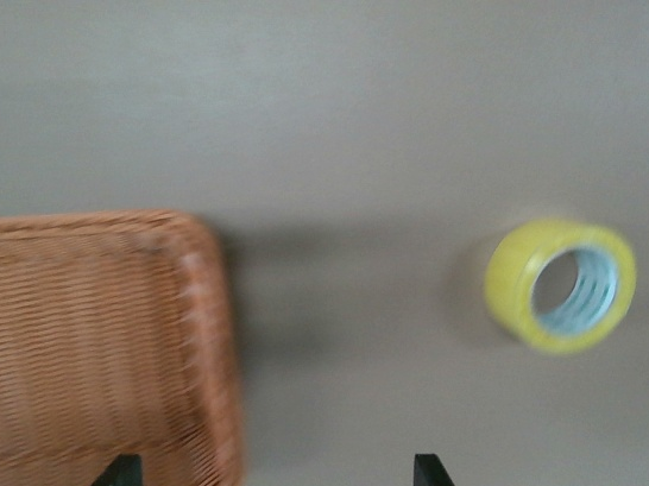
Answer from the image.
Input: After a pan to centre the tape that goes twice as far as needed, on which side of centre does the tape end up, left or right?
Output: Left.
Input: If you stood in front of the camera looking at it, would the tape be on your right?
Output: No.
